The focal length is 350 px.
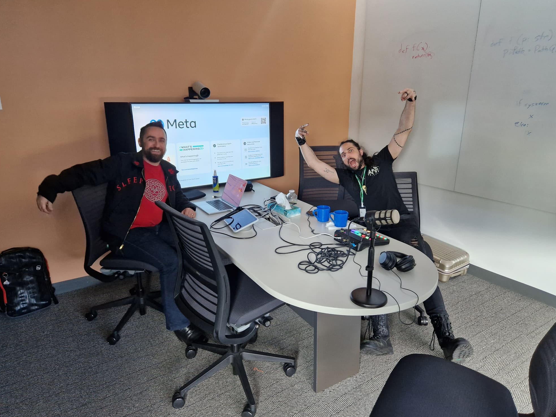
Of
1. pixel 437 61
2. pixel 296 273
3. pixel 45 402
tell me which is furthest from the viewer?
pixel 437 61

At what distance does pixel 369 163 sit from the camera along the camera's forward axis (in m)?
2.59

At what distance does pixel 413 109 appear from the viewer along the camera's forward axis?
2.53m

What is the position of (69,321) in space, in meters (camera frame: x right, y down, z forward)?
(-1.48, 0.80, 2.51)

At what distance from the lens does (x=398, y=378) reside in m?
1.24

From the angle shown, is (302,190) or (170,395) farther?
(302,190)

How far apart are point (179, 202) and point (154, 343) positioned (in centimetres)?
94

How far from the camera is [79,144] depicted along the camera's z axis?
2.72 meters

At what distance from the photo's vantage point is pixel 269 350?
2.18 metres

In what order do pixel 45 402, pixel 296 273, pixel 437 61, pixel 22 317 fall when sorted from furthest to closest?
1. pixel 437 61
2. pixel 22 317
3. pixel 45 402
4. pixel 296 273

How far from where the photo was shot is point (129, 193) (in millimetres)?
2313

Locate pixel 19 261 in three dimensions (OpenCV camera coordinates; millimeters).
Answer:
(-1898, 386, 2594)

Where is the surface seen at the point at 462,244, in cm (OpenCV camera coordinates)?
(165, 32, 313)

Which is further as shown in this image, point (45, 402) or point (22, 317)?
point (22, 317)

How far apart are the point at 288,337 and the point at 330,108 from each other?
99.8 inches

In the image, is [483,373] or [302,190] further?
[302,190]

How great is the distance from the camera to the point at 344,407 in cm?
177

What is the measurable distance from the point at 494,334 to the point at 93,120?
128 inches

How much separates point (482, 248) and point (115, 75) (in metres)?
3.30

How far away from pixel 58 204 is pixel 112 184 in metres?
0.78

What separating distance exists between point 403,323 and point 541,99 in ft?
5.87

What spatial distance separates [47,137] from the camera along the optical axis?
2.60 metres

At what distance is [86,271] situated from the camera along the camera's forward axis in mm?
2163
